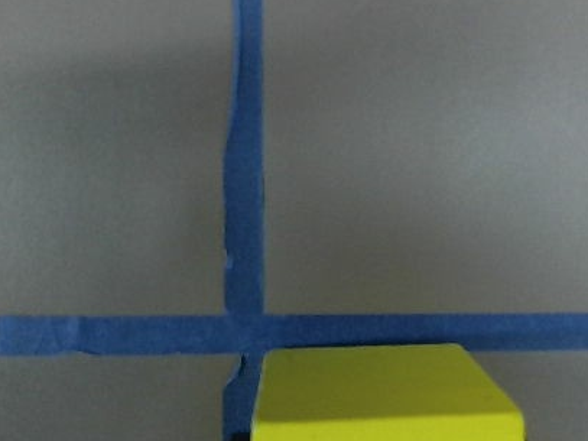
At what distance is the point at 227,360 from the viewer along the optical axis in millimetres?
179

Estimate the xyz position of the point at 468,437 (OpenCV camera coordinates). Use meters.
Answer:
(0.032, 0.040, 0.122)

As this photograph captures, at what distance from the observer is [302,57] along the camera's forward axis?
17.7 cm

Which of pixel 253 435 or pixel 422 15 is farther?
pixel 422 15

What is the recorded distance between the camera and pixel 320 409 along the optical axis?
12.9 centimetres

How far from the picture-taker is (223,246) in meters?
0.178

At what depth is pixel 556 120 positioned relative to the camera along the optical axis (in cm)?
17.9

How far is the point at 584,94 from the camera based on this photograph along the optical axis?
17.9 cm

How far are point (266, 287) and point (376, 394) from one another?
50 millimetres

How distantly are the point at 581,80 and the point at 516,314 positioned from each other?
6.6cm

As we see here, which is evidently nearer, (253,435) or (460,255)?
(253,435)

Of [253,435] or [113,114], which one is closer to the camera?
[253,435]

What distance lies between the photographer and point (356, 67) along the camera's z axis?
0.177 metres

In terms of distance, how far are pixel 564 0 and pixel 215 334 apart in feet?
0.427

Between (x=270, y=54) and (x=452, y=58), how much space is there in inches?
1.92

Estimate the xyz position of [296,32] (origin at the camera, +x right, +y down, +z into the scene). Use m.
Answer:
(0.001, -0.050, 0.177)

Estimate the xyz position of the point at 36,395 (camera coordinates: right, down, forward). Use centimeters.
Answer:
(-6.8, 4.6, 17.9)

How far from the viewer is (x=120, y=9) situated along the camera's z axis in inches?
6.96

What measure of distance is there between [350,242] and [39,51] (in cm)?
9.5

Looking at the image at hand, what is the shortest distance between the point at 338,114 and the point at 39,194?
0.267 feet

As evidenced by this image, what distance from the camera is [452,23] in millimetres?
178
